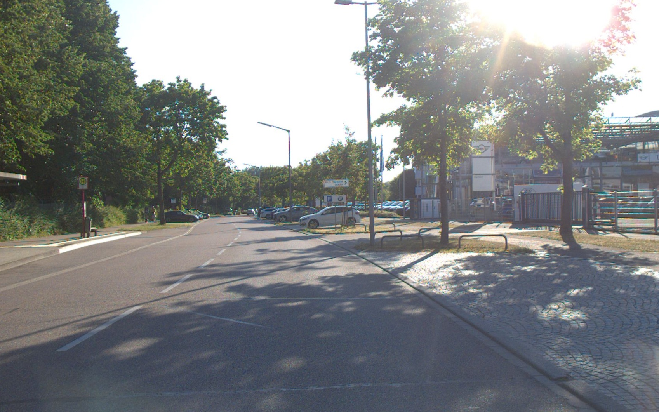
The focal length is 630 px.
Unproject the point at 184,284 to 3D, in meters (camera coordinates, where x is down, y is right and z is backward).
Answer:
(1.49, -2.90, -12.57)

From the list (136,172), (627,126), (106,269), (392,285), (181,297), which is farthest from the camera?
(627,126)

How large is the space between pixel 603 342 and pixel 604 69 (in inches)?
695

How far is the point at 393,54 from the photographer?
63.8 feet

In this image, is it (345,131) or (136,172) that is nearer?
(345,131)

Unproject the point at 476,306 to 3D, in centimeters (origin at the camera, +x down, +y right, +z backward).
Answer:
(145, 223, -952)

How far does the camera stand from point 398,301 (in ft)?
32.9

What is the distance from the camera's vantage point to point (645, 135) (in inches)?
2750

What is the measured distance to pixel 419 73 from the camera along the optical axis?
1978 centimetres

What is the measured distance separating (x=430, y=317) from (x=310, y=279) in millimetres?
4928

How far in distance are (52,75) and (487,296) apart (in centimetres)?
2818

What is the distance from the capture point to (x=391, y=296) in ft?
34.9

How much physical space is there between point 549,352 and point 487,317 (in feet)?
6.76

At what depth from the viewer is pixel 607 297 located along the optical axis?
941cm

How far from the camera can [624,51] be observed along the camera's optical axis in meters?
21.6

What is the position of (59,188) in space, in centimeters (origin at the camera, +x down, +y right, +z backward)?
(-118, -1945, -4516)

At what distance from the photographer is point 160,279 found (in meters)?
13.7

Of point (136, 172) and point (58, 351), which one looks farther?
point (136, 172)

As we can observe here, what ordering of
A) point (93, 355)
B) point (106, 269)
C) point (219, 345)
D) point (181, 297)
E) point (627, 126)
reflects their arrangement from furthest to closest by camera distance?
1. point (627, 126)
2. point (106, 269)
3. point (181, 297)
4. point (219, 345)
5. point (93, 355)

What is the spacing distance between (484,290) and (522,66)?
13699 millimetres

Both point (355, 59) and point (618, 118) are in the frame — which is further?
point (618, 118)

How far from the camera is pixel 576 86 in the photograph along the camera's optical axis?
2199 centimetres

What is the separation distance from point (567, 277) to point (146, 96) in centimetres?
4394
